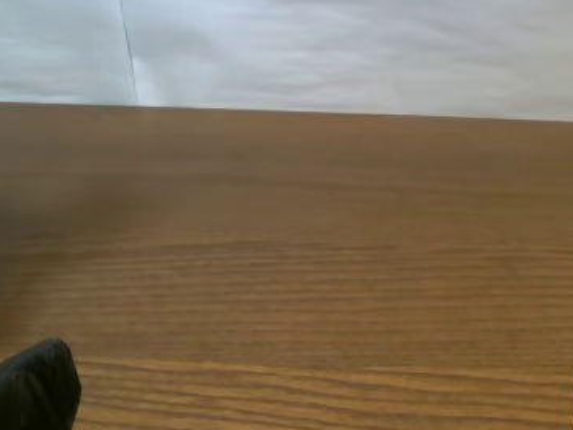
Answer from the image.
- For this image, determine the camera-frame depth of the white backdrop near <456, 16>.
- 56.0cm
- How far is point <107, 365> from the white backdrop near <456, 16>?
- 48.9cm
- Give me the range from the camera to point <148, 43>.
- 60.7cm
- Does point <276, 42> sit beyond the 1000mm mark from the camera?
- no
